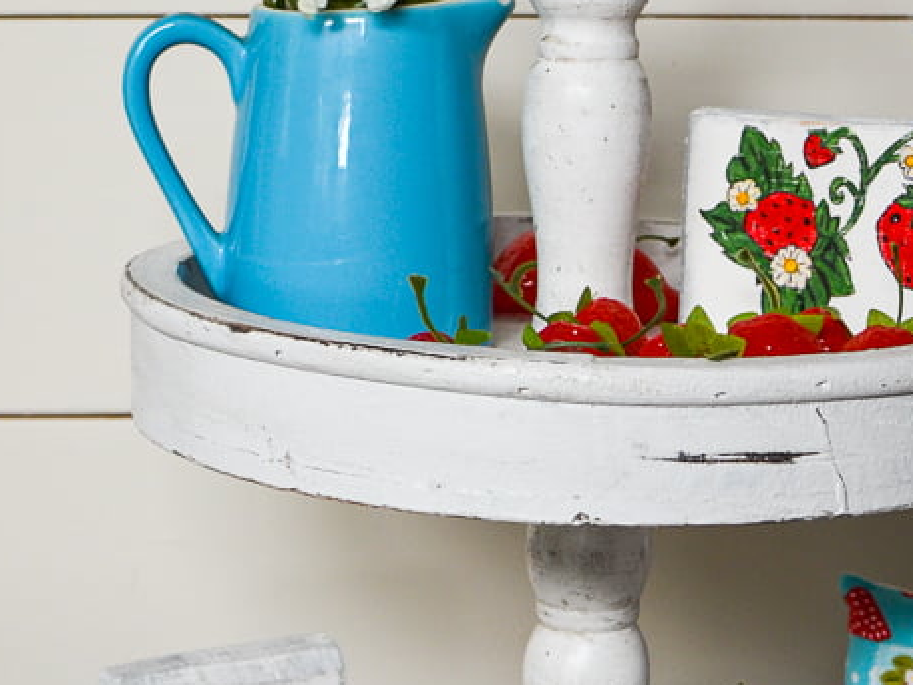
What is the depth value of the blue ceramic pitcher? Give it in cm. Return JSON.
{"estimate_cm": 96.8}
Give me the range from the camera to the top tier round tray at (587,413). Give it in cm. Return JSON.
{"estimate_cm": 88.1}
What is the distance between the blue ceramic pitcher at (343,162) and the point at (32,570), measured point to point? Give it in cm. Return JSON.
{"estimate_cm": 37.2}
